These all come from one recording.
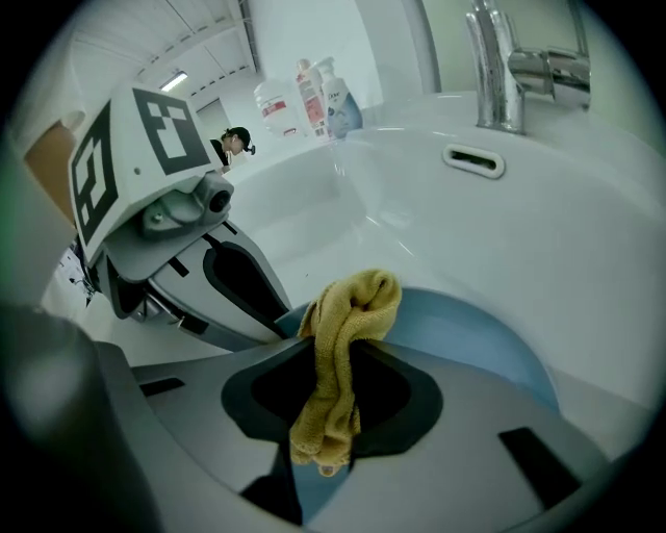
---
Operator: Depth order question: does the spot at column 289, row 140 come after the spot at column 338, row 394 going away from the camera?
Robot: yep
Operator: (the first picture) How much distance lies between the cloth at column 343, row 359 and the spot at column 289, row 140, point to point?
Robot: It comes to 1.414 m.
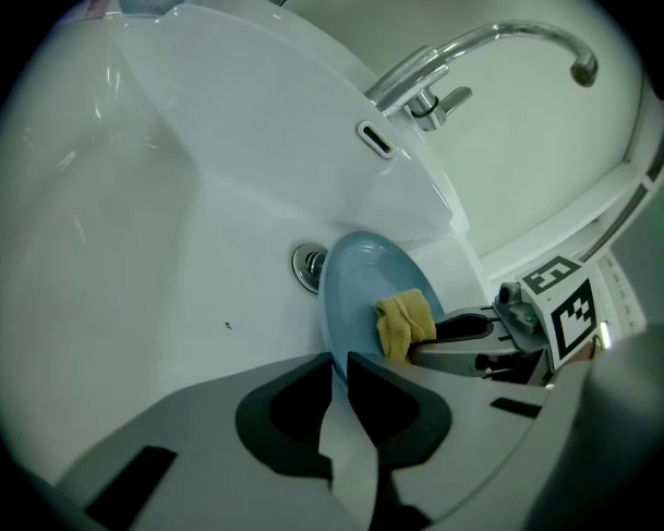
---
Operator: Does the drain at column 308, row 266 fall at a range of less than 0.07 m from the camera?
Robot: nope
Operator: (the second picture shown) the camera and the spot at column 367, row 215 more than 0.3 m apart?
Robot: nope
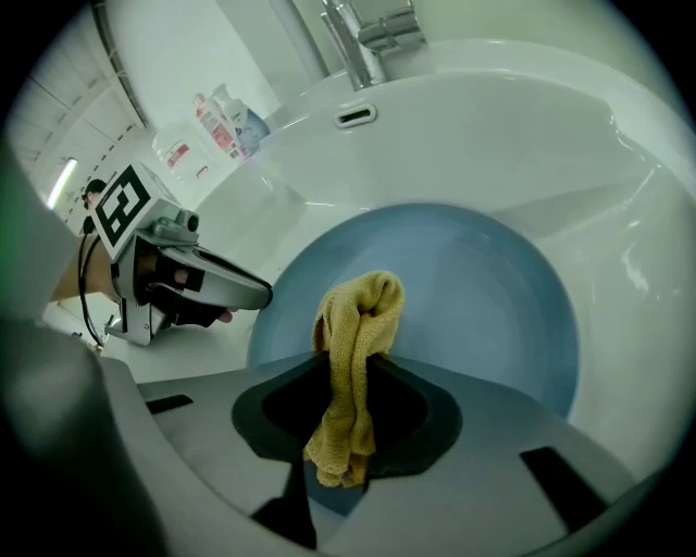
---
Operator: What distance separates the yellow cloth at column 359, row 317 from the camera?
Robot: Looks like 0.096 m.
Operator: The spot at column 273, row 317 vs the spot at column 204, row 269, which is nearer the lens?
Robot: The spot at column 204, row 269, I think.
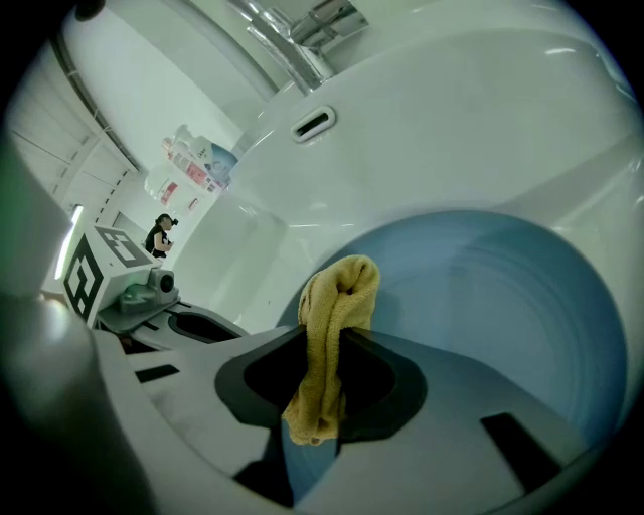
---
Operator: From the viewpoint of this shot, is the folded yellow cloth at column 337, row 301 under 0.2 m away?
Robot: yep
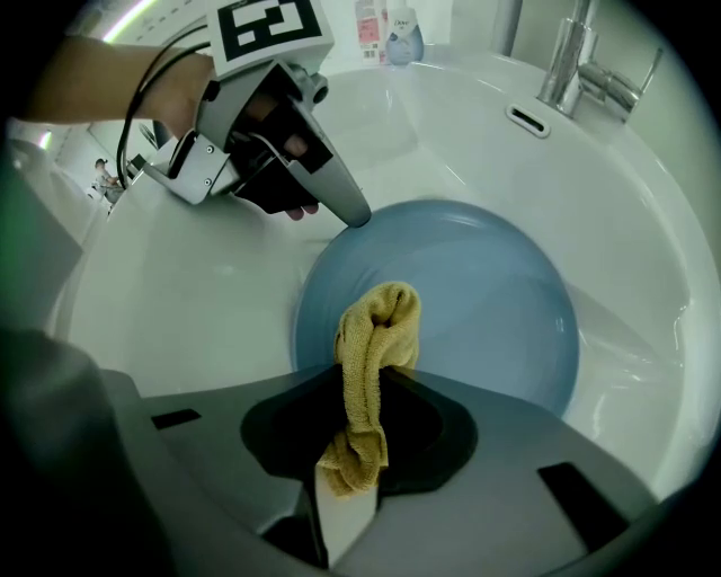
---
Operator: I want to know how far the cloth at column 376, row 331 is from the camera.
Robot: Roughly 0.095 m from the viewpoint.
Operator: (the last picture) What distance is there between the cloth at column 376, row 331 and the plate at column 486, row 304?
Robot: About 0.111 m.
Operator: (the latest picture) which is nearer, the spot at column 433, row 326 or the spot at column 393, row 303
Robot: The spot at column 393, row 303, it seems.
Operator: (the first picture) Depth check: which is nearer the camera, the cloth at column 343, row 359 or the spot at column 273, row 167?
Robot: That's the cloth at column 343, row 359.
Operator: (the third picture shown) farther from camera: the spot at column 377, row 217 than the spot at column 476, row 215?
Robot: yep
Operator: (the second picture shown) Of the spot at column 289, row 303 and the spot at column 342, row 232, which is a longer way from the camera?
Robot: The spot at column 342, row 232, it's more distant.
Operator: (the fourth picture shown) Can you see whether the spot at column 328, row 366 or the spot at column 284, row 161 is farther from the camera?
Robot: The spot at column 284, row 161, it's more distant.
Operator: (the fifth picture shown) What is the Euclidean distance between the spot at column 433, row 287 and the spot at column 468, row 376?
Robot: Around 0.082 m.
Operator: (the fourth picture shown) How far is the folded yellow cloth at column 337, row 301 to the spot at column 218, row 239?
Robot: They're about 0.320 m apart.
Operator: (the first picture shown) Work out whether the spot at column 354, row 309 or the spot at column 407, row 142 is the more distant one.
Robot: The spot at column 407, row 142 is deeper.
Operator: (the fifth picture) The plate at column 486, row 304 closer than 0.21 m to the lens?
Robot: yep
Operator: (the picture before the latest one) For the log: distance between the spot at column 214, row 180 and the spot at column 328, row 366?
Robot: Estimated: 0.439 m.
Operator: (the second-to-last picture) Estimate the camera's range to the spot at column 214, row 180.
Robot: Somewhere near 0.312 m.
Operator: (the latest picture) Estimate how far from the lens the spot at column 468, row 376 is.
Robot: 0.117 m from the camera.
